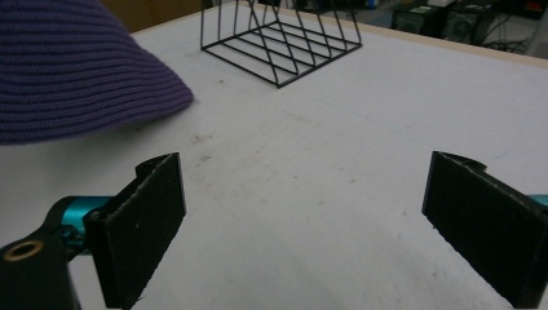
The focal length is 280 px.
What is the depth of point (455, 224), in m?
0.084
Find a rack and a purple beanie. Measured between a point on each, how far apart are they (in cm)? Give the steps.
Rack: at (278, 45), depth ≈ 42.9 cm
Purple beanie: at (85, 84), depth ≈ 21.9 cm
Difference in the image plane ≈ 19.1 cm
Depth difference = 42.9 - 21.9 = 21.0 cm
Distance = sqrt(difference in the image plane^2 + depth difference^2) = sqrt(19.1^2 + 21.0^2) = 28.4 cm
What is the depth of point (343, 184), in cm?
21.4
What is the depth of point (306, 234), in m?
0.185
